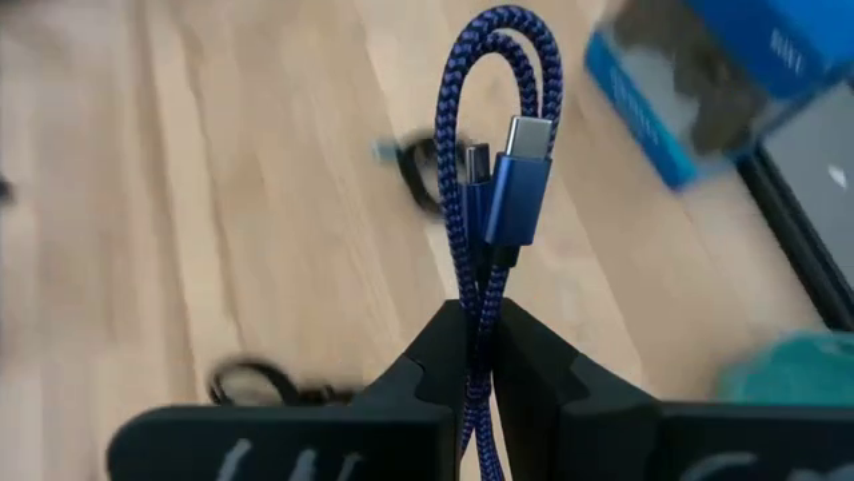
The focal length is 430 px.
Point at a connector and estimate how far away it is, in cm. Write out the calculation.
Position in the image: (523, 165)
Endpoints: (503, 262), (532, 118)
Apparent span = sqrt((532 - 503)**2 + (262 - 118)**2) = 147 px
True span ~ 2.9 cm
Distance from the camera = focal length * true span / apparent span = 430 * 2.9 / 147 = 8.5 cm
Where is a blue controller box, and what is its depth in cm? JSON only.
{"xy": [710, 67], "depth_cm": 31.0}
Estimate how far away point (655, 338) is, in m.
0.365
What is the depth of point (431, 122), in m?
0.437
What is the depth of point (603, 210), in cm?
40.0
